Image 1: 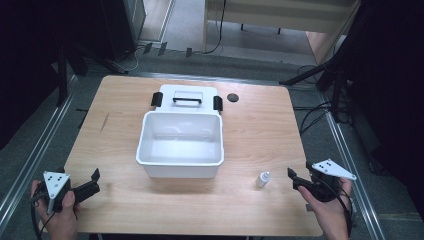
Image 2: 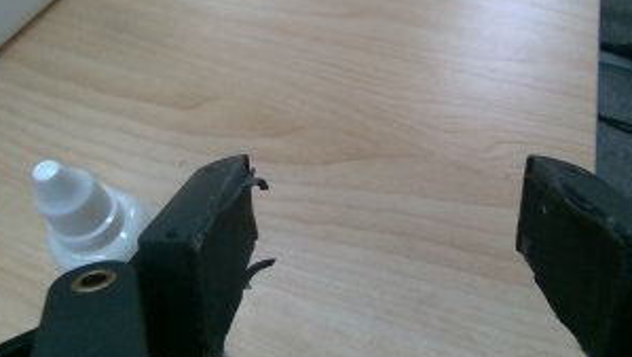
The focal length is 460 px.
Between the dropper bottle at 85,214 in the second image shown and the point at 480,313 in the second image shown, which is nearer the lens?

the dropper bottle at 85,214 in the second image shown

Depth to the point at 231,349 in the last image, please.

17.8 cm

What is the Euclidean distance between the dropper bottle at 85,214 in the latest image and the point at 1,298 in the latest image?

9.1 cm

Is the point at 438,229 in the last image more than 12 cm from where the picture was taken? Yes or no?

yes

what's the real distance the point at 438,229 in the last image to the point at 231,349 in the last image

9.9 cm

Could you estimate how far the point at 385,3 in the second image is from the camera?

29.2 cm

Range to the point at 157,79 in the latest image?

25.6 cm

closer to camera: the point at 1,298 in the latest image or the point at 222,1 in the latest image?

the point at 1,298 in the latest image

